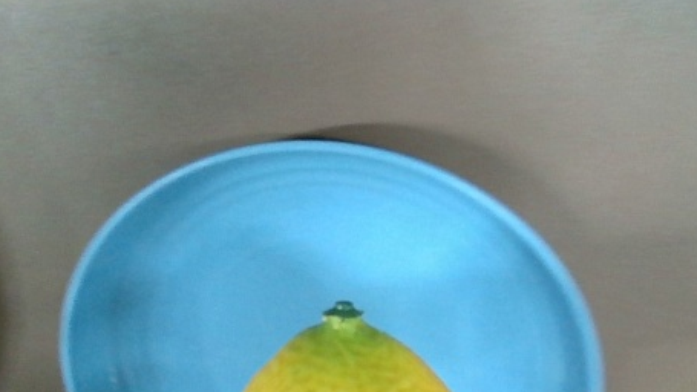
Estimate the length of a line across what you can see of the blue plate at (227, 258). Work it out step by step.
Actual size ~ 19.1 cm
Edges: (61, 328), (591, 324)
Size in pixels = sqrt((591 - 61)**2 + (328 - 324)**2) = 530 px
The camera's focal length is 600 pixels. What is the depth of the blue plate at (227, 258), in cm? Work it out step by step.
Depth = focal length * actual size / size in pixels = 600 * 19.1 / 530 = 21.6 cm
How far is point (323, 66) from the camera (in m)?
0.198
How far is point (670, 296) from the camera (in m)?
0.220
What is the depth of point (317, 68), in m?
0.199
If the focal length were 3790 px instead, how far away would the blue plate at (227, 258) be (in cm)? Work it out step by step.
Depth = focal length * actual size / size in pixels = 3790 * 19.1 / 530 = 136.6 cm
